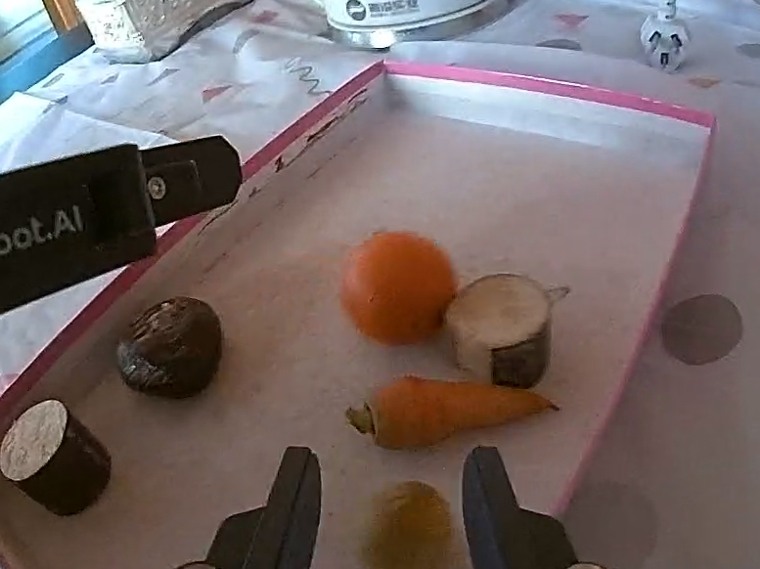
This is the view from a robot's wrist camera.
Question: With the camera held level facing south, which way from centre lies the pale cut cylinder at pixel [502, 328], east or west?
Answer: west

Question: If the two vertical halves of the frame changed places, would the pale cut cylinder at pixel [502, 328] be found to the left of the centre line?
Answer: yes

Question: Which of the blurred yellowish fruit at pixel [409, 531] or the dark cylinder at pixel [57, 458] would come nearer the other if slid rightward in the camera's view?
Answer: the dark cylinder

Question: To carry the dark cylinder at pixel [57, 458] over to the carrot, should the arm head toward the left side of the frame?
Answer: no

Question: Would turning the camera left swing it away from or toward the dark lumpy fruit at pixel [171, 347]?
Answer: toward

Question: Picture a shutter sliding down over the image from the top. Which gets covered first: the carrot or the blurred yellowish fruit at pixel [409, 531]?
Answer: the carrot

